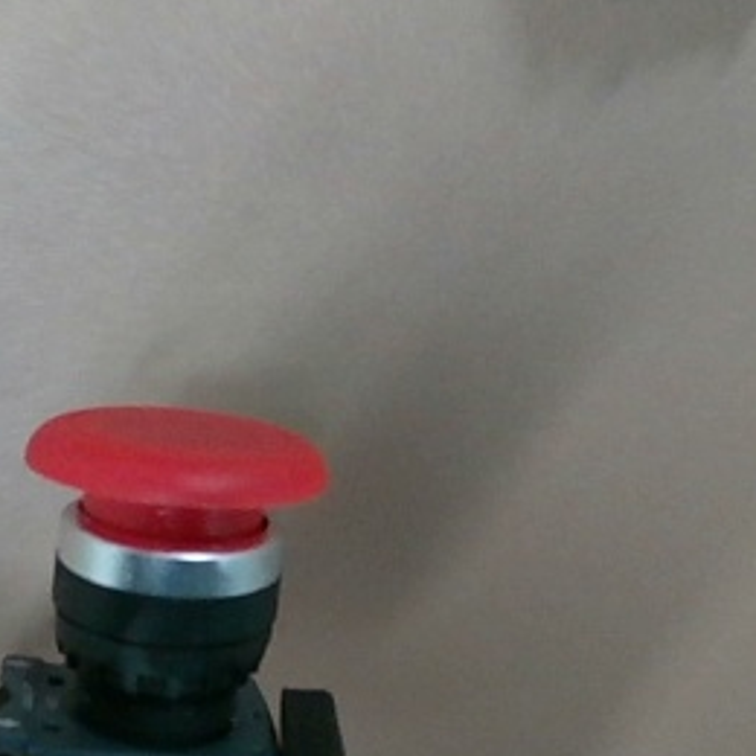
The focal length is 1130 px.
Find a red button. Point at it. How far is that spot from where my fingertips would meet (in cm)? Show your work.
Where the fingertips would meet: pixel (144, 755), depth ~ 16.4 cm
Red button: pixel (173, 463), depth ~ 13.6 cm
Ahead = object depth - fingertip depth = 13.6 - 16.4 = -2.8 cm
Right of the fingertips ~ 0.5 cm
Down from the fingertips ~ -4.6 cm
Straight-line distance = sqrt(ahead**2 + right**2 + down**2) = sqrt((-2.8)**2 + 0.5**2 + (-4.6)**2) = 5.4 cm
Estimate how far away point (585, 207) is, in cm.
21.1
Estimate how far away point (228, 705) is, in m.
0.141
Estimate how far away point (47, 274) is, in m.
0.200
